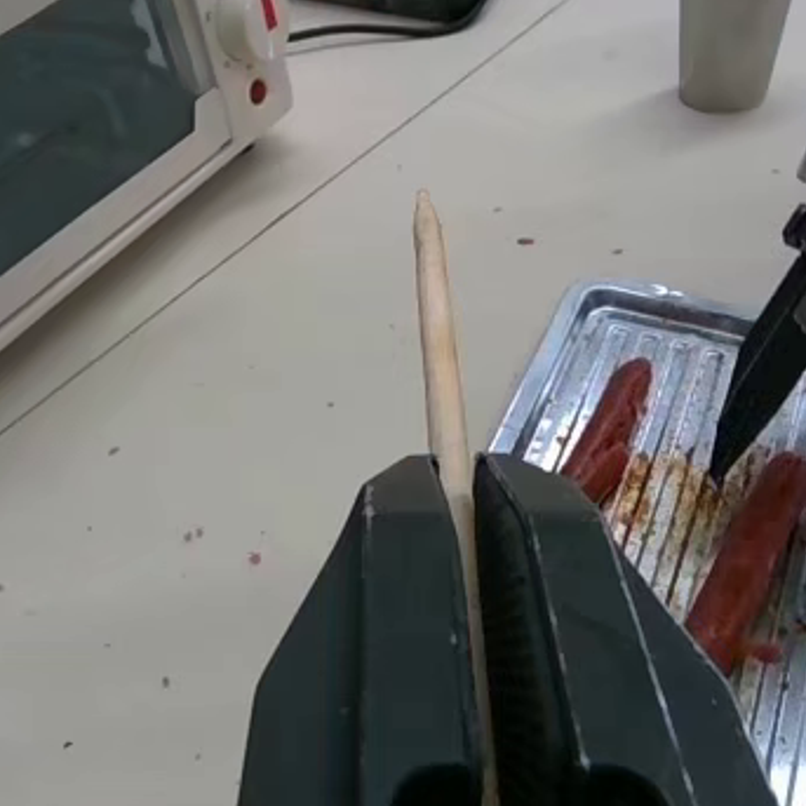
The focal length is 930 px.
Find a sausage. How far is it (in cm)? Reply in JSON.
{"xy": [734, 593], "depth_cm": 27.7}
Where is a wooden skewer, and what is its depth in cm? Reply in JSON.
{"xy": [435, 320], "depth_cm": 13.5}
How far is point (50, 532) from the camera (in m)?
0.357
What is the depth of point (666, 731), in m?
0.061
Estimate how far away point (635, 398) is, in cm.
33.3
